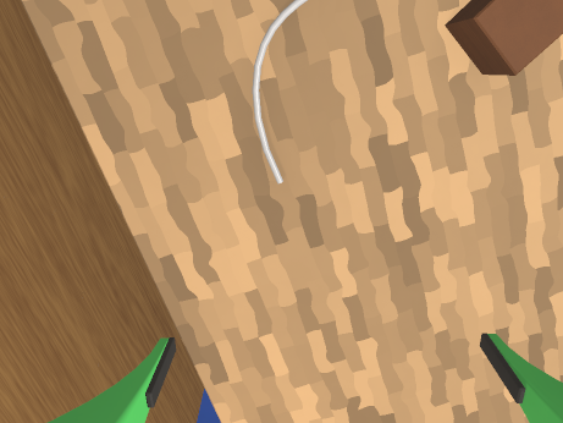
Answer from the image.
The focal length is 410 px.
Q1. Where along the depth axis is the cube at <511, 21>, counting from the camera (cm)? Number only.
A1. 30.1

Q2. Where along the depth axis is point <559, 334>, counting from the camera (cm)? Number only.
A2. 46.5

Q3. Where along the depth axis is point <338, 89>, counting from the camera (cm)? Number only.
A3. 37.2

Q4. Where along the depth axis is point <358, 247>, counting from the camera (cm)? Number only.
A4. 42.5

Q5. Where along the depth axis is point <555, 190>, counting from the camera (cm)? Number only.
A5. 40.7

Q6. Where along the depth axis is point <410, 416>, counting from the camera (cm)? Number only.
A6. 50.1

